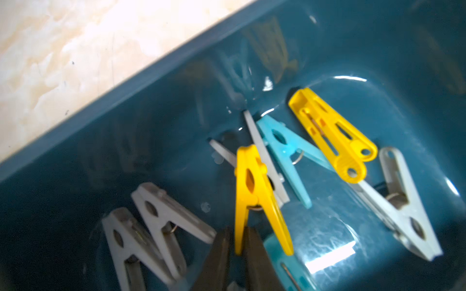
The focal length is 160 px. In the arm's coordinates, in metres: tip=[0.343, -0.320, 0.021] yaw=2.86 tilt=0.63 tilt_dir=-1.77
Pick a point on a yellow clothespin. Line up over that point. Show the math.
Yellow clothespin: at (254, 196)
Spot straight below the gripper: (235, 236)
Gap right in the image ~ 0.010 m
Gap up in the image ~ 0.022 m
Image right, in the arm's axes = (cos(yaw), sin(yaw)) = (cos(2.86), sin(2.86)) = (-0.961, 0.278)
Image up, in the arm's axes = (-sin(yaw), cos(yaw)) = (-0.278, -0.961)
Move = gap right * image right + gap up * image up = 0.010 * (-0.961, 0.278) + 0.022 * (-0.278, -0.961) = (-0.016, -0.018) m
New position = tip + move = (0.343, -0.320) + (-0.016, -0.018) = (0.327, -0.338) m
Distance to move = sqrt((-0.016)**2 + (-0.018)**2) = 0.024 m
Lined up before the move (within 0.02 m)? 0.024 >= 0.02, so no
